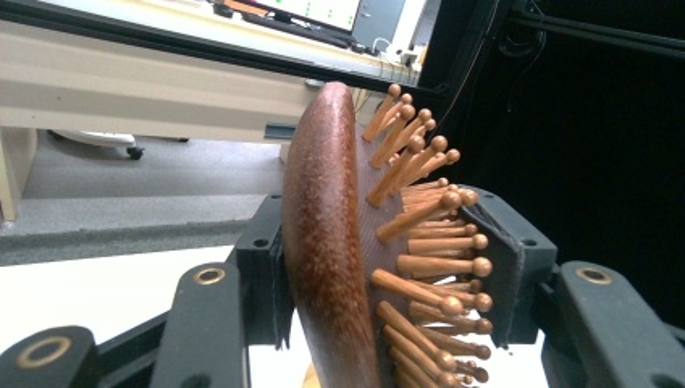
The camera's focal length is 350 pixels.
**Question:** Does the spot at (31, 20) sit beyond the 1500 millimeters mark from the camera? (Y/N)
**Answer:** N

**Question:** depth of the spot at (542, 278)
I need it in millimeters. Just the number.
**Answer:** 76

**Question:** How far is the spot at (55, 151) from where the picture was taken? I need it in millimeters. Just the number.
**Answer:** 1509

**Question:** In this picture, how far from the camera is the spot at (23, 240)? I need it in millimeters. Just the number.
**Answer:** 1074

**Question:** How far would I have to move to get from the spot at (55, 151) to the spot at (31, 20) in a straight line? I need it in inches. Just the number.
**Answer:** 42.1

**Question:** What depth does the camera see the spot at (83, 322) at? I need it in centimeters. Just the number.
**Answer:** 25.3

